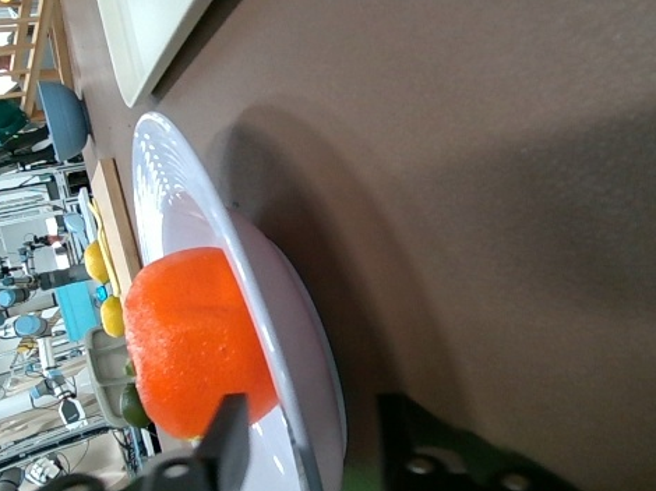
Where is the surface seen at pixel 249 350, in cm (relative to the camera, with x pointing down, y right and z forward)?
(3.5, -2.6, 18.3)

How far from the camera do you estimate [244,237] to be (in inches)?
6.21

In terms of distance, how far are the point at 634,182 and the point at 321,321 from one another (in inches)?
5.07

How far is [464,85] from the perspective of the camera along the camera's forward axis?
0.099m

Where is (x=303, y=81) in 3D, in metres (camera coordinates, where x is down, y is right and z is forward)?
(-0.049, -0.007, 0.158)

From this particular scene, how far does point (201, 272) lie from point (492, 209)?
0.396ft

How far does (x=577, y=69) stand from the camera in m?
0.077

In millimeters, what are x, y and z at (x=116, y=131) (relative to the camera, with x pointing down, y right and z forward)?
(-124, -230, 589)

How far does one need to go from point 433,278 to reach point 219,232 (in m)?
0.054

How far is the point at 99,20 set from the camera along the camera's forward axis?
51.8 cm

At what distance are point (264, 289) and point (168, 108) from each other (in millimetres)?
222

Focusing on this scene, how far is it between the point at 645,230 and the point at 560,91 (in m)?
0.024

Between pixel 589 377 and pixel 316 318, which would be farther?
pixel 316 318

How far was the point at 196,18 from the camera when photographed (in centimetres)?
20.9

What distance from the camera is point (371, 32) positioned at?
12.1 cm

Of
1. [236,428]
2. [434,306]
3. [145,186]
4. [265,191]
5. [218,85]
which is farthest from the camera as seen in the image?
[145,186]

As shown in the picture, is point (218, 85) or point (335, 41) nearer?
point (335, 41)

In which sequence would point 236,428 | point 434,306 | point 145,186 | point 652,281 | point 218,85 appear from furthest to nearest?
point 145,186 > point 218,85 > point 236,428 > point 434,306 > point 652,281

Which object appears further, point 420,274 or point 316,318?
point 316,318

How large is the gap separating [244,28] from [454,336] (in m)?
0.131

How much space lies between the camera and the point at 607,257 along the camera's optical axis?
0.265 feet

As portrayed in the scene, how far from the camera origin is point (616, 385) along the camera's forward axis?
0.085m

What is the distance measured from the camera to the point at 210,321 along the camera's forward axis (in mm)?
184
